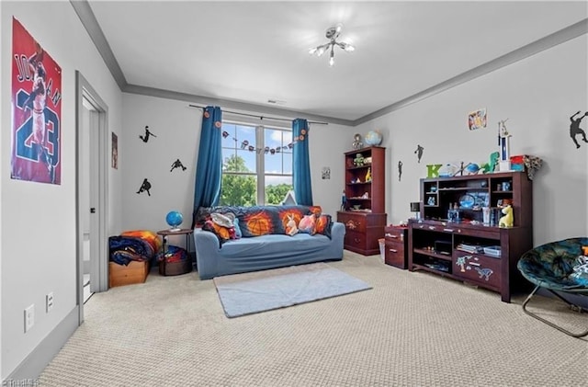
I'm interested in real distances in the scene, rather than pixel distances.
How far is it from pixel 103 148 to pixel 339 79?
2.98 meters

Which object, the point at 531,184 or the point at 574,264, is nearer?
the point at 574,264

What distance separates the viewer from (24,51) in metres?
1.37

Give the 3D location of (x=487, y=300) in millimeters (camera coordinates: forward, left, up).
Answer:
(2547, -1914, -1055)

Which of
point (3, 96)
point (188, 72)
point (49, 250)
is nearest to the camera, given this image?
point (3, 96)

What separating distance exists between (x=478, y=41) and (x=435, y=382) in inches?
121

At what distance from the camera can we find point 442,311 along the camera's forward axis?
2.30 meters

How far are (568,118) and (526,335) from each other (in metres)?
2.11

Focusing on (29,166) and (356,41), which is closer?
(29,166)

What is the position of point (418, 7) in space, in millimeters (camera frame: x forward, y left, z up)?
(2152, -1041, 1552)

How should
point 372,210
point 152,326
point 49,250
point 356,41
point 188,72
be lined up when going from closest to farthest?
point 49,250
point 152,326
point 356,41
point 188,72
point 372,210

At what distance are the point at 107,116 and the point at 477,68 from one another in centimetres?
439

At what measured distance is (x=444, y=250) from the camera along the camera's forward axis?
334cm

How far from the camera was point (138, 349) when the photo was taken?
5.77ft

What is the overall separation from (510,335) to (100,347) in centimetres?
294

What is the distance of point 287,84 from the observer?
12.0 ft

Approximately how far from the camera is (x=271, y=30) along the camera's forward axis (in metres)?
2.45

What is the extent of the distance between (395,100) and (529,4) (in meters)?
2.21

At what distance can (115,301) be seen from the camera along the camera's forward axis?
253 centimetres

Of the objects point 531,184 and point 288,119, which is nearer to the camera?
point 531,184

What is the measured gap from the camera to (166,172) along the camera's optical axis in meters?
3.94

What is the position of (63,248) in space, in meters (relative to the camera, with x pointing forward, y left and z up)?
(1.83, 1.63, -0.39)

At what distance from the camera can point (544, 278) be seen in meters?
2.10
